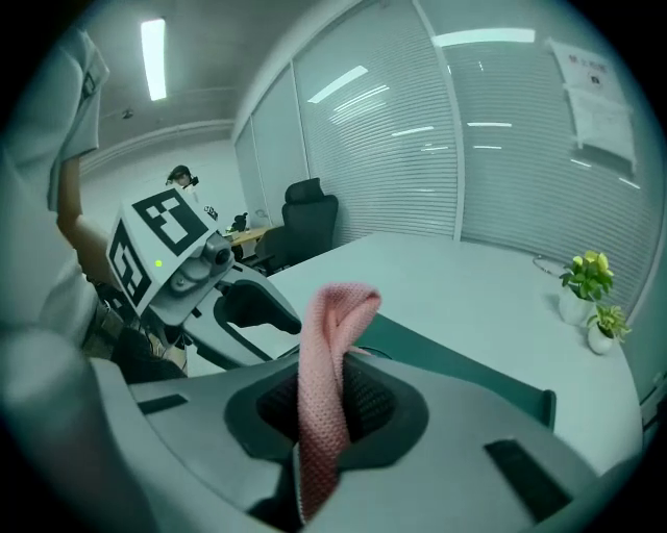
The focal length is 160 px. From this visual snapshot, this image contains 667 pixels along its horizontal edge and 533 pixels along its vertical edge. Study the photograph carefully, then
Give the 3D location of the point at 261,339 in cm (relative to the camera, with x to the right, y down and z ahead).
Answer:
(-13.2, 12.7, 26.0)

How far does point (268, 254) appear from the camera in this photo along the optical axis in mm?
1220

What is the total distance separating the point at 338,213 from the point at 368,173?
0.375 meters

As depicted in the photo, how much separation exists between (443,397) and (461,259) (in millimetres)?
559

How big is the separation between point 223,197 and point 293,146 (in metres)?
1.936

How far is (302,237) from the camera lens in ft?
3.823

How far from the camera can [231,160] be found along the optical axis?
6.992 feet

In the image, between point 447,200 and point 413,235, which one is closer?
point 447,200

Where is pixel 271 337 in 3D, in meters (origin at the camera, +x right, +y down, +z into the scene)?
(-0.113, 0.123, 0.265)

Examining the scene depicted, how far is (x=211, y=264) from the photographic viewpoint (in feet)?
0.391

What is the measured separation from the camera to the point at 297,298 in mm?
373

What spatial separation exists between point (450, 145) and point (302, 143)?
1.051 m

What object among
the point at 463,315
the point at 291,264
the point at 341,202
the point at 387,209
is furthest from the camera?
the point at 291,264

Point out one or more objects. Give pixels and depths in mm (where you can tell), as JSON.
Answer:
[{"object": "pink cloth", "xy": [331, 343]}, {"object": "office chair", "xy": [307, 219], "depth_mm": 1114}]

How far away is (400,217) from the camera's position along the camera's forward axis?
79.6 centimetres

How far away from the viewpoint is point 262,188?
1.848 m

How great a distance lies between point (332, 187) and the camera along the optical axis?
1.053m

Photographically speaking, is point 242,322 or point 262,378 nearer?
point 262,378
